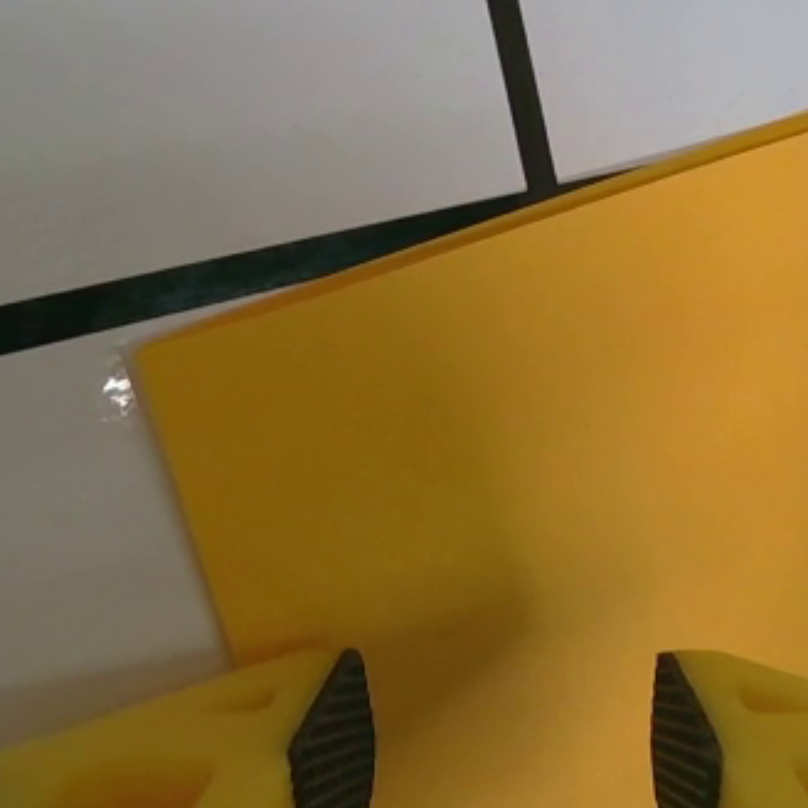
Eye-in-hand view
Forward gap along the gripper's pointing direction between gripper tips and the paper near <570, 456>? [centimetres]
2.1
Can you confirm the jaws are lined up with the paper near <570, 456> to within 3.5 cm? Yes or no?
yes
